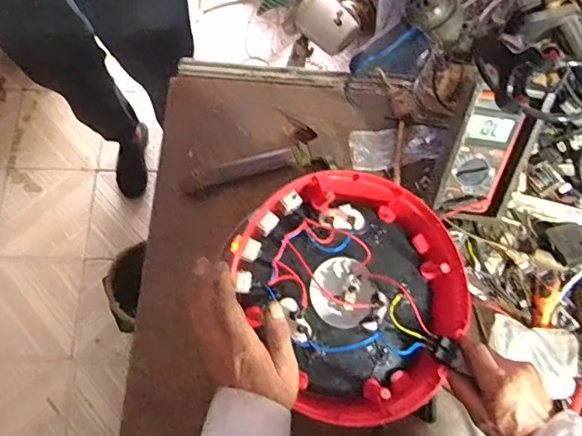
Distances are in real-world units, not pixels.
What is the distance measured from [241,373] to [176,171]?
0.377m

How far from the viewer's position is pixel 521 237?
0.784 metres

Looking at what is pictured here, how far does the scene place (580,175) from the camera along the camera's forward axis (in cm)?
76.2

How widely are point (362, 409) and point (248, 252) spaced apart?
0.676ft

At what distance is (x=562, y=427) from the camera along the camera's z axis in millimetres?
520

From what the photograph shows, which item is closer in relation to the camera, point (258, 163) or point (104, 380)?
point (258, 163)

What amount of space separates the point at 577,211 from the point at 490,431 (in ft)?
1.308

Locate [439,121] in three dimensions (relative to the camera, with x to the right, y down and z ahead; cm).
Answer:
(23.6, -15.6, 80.4)

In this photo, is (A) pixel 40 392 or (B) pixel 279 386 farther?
(A) pixel 40 392

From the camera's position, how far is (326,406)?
535 millimetres

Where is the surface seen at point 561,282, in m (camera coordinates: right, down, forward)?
(0.398, 0.094, 0.765)

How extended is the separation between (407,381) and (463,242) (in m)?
0.286

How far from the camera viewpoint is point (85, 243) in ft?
4.876

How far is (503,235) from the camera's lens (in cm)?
78.0

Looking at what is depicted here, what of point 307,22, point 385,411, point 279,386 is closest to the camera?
point 279,386

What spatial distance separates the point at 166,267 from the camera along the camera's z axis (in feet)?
2.374

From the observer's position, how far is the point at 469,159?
708 mm

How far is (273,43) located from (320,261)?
3.140ft

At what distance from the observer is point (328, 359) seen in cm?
55.0

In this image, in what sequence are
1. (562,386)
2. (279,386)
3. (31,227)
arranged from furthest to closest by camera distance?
(31,227) → (562,386) → (279,386)

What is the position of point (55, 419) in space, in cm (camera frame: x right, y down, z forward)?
(-65.3, 55.8, 134.3)

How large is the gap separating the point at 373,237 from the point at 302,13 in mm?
916
